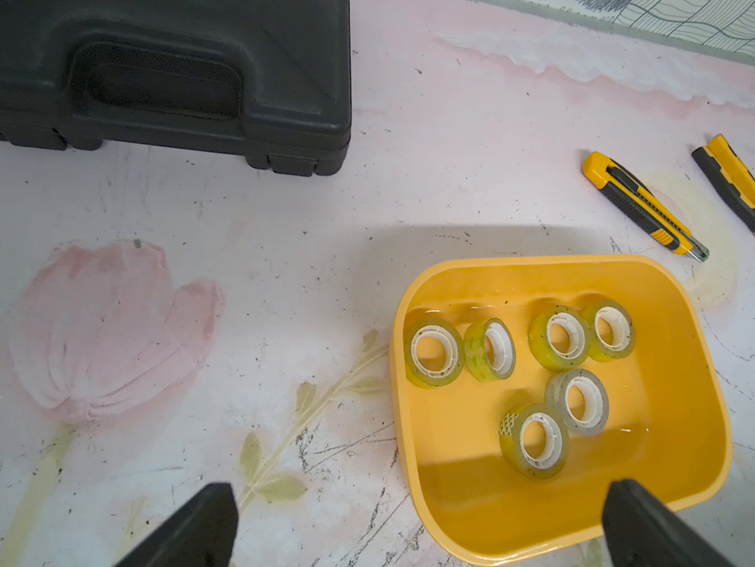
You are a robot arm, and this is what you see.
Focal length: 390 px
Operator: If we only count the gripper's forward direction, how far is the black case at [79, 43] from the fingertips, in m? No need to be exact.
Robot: Something like 0.20 metres.
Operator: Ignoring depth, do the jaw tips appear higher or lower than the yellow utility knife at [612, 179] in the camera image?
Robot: In the camera image, the jaw tips appear lower than the yellow utility knife at [612, 179].
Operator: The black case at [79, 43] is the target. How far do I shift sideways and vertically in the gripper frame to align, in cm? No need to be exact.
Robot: It's 20 centimetres left and 10 centimetres up.
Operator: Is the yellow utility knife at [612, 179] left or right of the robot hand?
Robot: Right, I think.
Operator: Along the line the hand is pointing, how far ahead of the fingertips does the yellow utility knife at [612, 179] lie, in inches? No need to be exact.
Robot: Around 13 inches to go.
